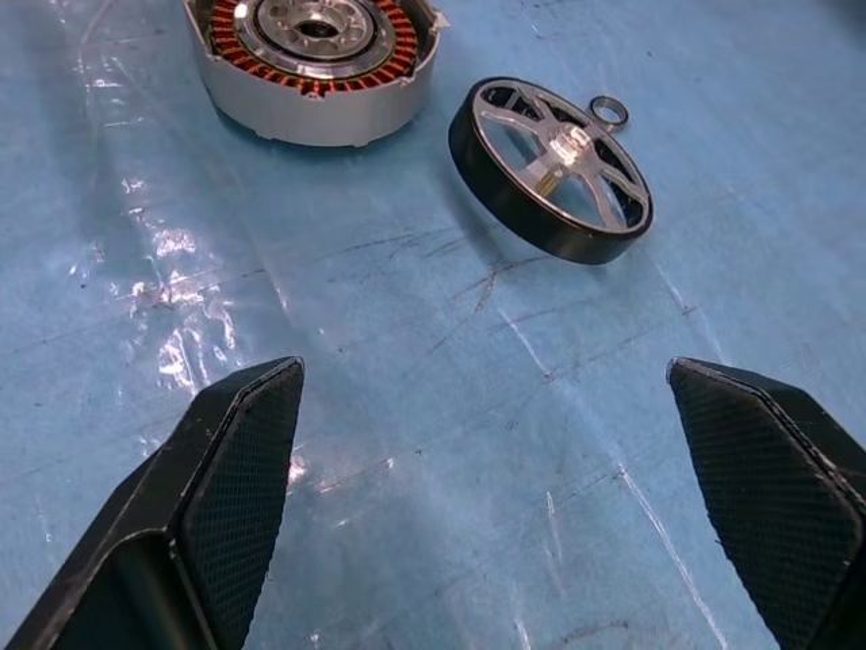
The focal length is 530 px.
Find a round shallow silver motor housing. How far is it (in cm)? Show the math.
Pixel: (320, 44)
Opposite edges: (200, 73), (430, 73)
Size in the image = 430 - 200 = 230 px
Real size ≈ 8.2 cm
Depth = focal length · real size / size in the image = 530 · 8.2 / 230 = 18.9 cm
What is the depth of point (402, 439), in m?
0.159
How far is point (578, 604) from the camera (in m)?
0.147
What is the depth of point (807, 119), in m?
0.283
